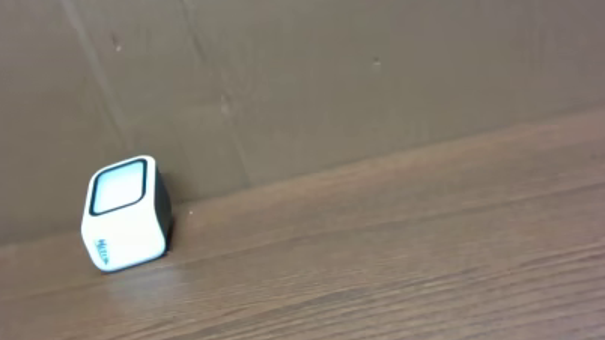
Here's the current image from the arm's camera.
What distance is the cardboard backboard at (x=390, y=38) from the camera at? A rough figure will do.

56 cm

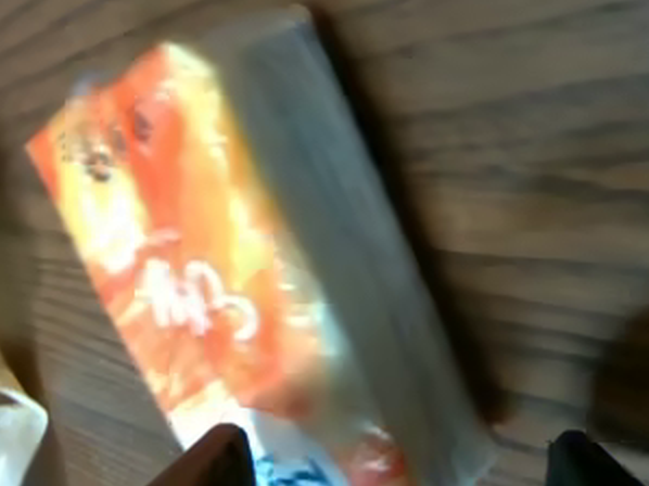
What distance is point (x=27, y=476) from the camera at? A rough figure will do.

29 cm

